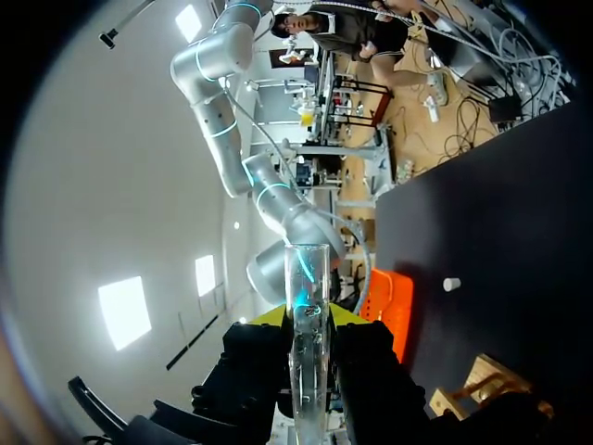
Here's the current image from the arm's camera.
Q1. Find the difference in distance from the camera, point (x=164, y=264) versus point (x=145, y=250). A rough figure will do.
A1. About 0.3 m.

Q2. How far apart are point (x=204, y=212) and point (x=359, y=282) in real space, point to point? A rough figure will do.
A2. About 2.9 m.

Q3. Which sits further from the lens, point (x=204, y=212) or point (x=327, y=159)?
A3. My answer is point (x=327, y=159).

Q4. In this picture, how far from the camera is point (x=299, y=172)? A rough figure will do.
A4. Approximately 5.1 m.

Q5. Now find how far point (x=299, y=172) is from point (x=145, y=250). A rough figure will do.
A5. Estimated: 4.3 m.

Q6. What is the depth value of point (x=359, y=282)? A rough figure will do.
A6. 3.1 m, roughly.

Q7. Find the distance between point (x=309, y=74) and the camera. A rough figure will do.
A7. It's 2.6 m away.

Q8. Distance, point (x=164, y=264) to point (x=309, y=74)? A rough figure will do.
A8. Best guess: 3.7 m.

